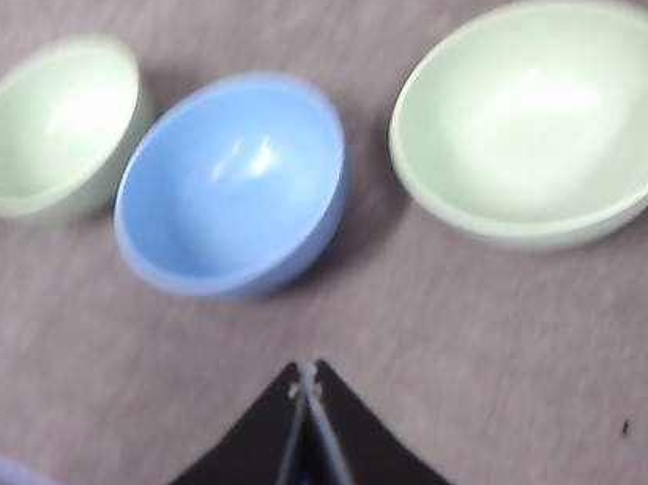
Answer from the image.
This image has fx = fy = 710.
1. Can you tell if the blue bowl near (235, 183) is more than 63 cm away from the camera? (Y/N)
N
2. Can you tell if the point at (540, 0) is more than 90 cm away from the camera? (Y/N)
N
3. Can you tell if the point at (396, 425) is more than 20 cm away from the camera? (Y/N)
Y
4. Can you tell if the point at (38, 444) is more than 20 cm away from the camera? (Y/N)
Y
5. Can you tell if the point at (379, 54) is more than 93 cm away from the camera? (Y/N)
N
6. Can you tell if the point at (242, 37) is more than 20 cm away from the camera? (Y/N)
Y
